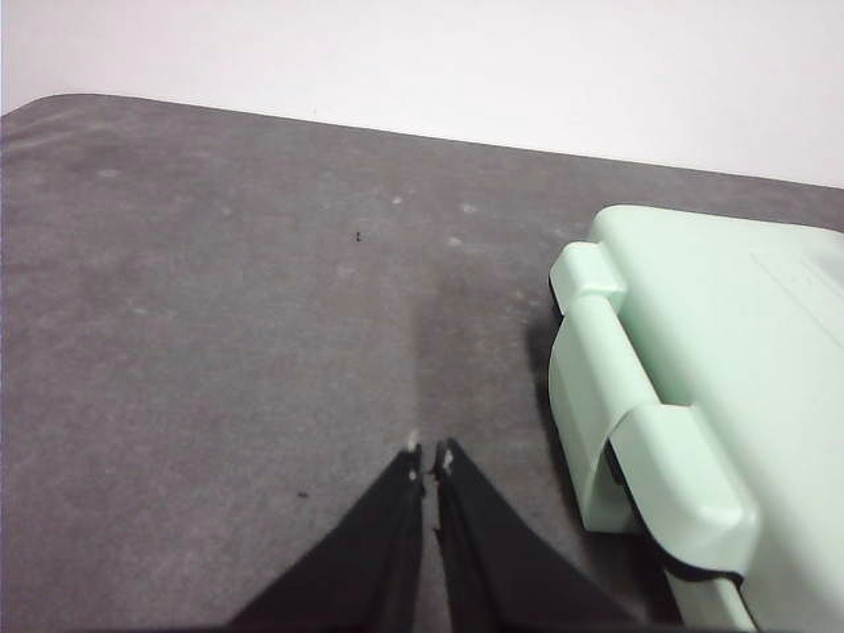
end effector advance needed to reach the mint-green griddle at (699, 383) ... 0.09 m
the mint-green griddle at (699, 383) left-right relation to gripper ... Right
